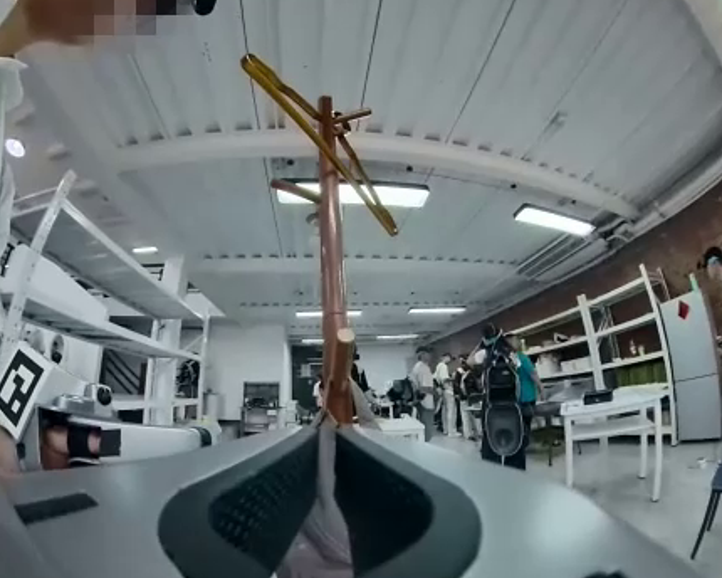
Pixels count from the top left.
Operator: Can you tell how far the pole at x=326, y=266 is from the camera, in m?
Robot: Estimated at 0.334 m.
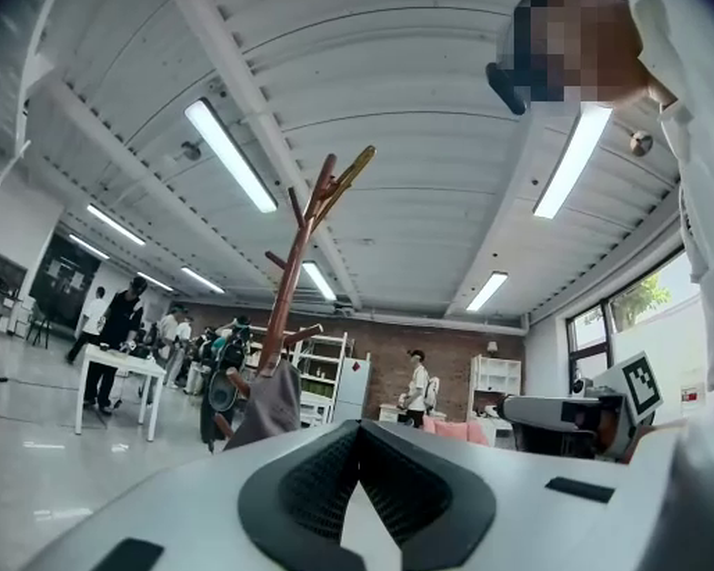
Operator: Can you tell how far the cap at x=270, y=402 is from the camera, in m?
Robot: Estimated at 0.289 m.
